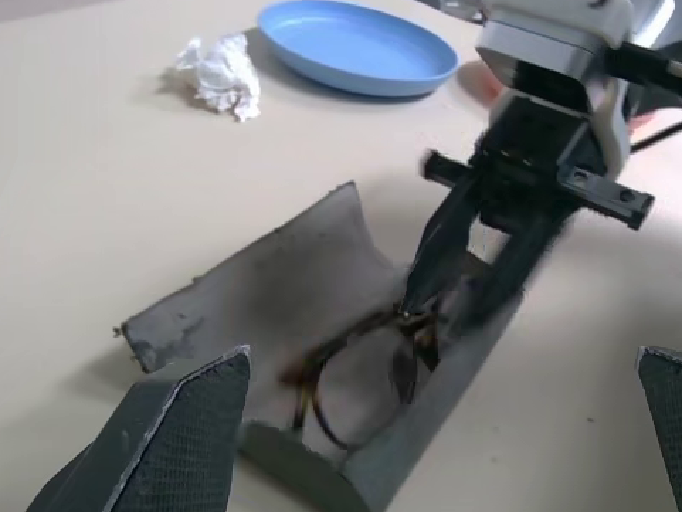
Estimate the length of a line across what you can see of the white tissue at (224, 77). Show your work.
Actual size ≈ 4.6 cm
Edges: (195, 87), (253, 69)
Size in the image = √((253 − 195)² + (87 − 69)²) = 61 px
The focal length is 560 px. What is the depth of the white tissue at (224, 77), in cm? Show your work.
Distance = focal length × actual size / size in the image = 560 × 4.6 / 61 = 42.2 cm
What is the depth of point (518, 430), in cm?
25.3
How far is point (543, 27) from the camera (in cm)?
19.1
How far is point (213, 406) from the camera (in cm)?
8.5
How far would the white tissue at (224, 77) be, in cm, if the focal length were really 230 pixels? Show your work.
Distance = focal length × actual size / size in the image = 230 × 4.6 / 61 = 17.3 cm
